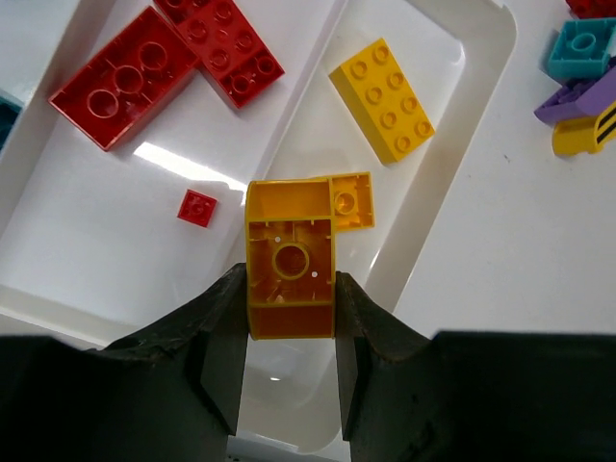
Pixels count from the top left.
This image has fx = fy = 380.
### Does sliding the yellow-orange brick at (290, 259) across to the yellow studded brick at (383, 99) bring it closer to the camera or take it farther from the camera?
farther

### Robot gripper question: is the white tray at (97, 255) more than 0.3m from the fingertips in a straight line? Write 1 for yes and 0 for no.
0

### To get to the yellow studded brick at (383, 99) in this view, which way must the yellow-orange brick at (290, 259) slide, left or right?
right

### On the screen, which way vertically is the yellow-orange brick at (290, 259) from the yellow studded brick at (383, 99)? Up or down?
down

